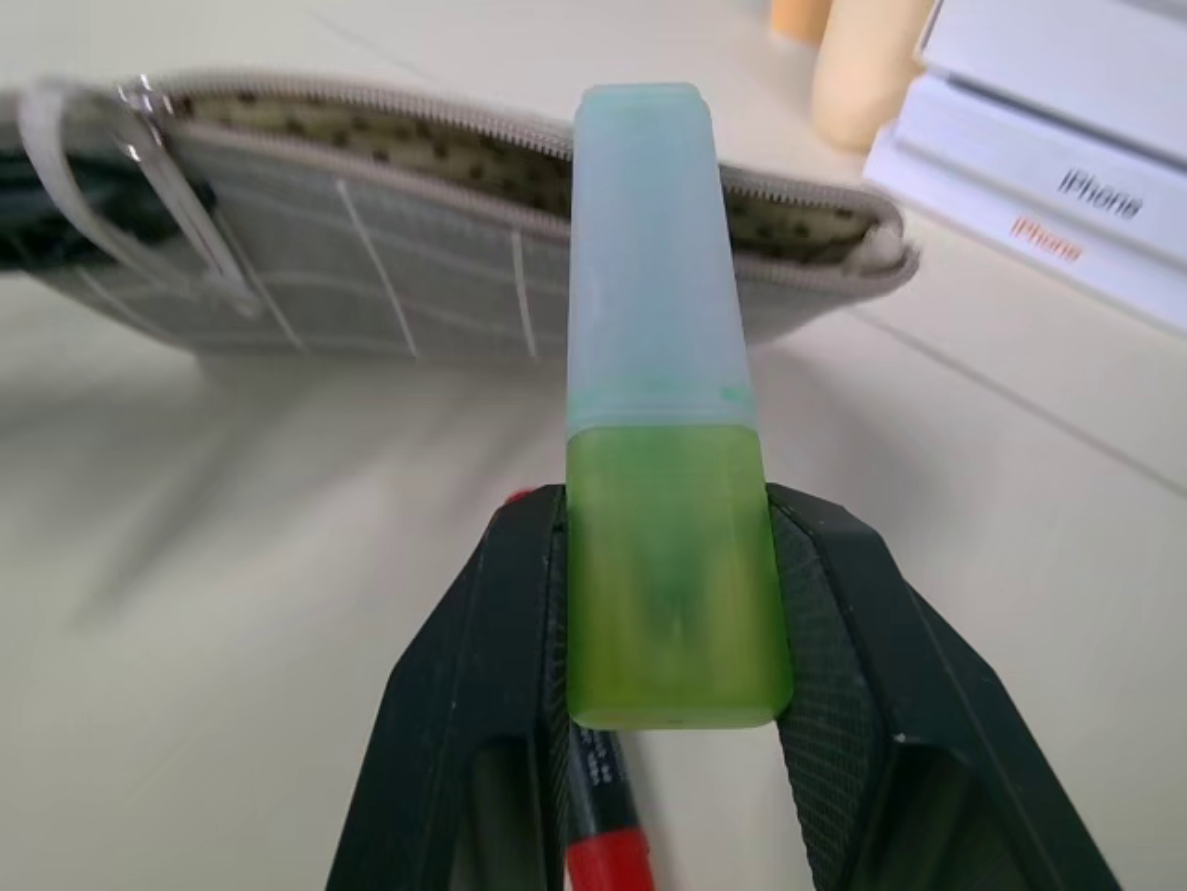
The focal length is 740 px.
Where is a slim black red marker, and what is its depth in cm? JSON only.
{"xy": [607, 843], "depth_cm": 15.6}
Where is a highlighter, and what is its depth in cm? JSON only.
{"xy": [677, 639], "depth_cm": 7.9}
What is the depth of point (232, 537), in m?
0.217
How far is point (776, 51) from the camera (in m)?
0.446
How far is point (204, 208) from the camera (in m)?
0.161
